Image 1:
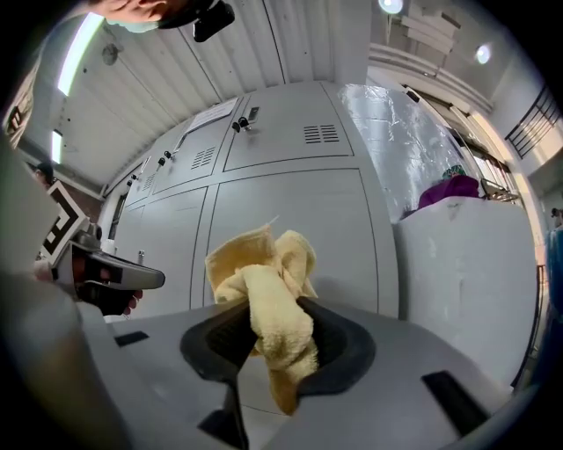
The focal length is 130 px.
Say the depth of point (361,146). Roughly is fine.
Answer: 207 millimeters
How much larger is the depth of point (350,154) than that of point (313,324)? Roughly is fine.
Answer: 131 millimeters
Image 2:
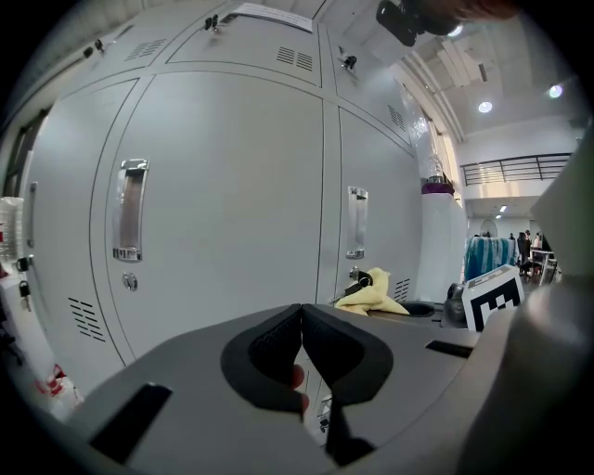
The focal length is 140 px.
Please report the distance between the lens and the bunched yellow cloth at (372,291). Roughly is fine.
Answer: 164 millimeters
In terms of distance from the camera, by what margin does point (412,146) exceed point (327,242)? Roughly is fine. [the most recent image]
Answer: 104 millimeters
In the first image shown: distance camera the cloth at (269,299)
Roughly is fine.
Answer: 81 millimeters
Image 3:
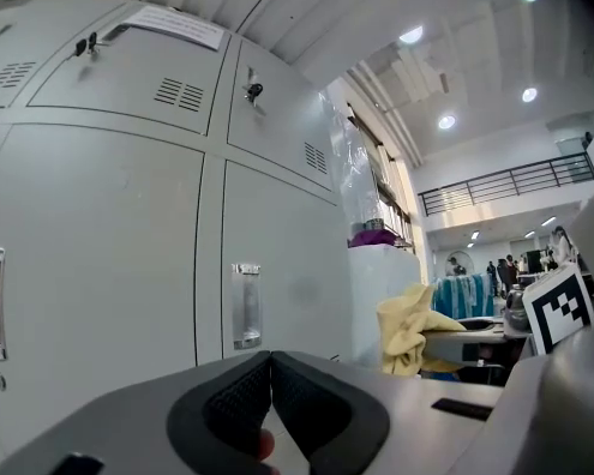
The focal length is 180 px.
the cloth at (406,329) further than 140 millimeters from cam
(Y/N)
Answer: Y
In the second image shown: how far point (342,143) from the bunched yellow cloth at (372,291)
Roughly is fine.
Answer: 217 millimeters
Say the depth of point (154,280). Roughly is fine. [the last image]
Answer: 140 millimeters
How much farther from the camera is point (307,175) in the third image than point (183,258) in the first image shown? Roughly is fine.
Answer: 148 millimeters
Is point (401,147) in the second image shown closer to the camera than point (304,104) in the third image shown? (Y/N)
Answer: Y
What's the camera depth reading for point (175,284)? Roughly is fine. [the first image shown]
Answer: 205 millimeters
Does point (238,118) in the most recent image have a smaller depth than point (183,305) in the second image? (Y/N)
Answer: N
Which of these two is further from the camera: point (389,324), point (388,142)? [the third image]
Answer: point (388,142)
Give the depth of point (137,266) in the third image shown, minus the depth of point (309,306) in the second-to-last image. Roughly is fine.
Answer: 31 millimeters
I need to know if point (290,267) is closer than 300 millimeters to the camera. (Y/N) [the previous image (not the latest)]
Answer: Y
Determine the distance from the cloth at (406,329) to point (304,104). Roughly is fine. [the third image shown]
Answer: 534 millimeters
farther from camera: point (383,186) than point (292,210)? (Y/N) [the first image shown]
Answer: Y
